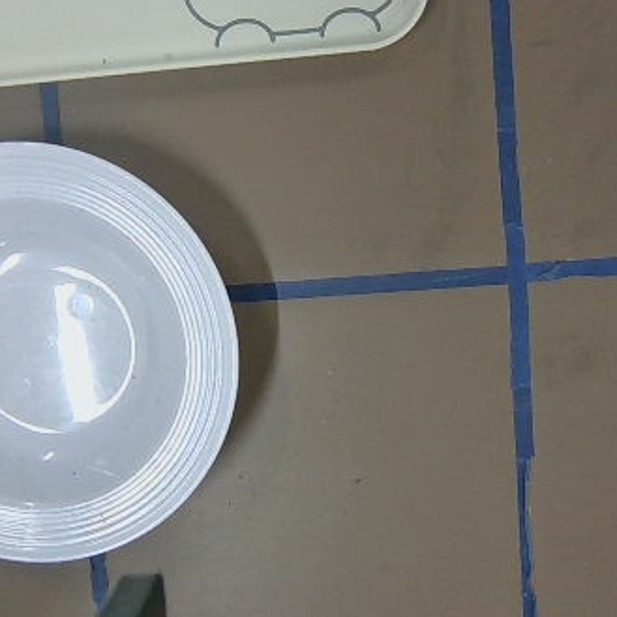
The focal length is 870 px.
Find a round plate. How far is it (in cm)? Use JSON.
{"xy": [30, 338], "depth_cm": 48.2}
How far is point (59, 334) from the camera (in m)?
0.481
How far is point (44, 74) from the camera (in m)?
0.466
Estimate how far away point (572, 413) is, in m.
0.474
